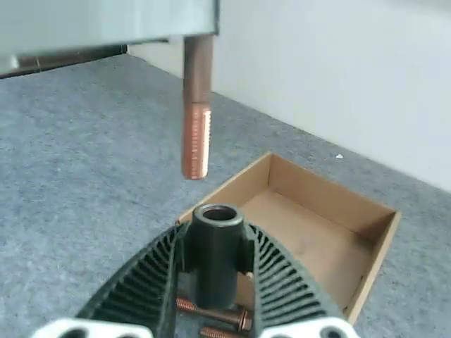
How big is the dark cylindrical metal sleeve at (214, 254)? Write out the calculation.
Real size ≈ 3.9 cm
Opposite edges: (214, 204), (214, 308)
Apparent size = 308 - 204 = 104 px
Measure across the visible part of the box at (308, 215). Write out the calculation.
Real size ≈ 15.4 cm
Opposite edges: (246, 167), (378, 269)
Apparent size = sqrt((378 - 246)^2 + (269 - 167)^2) = 167 px
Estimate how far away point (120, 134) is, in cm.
47.0
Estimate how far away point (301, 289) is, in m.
0.089
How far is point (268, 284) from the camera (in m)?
0.091
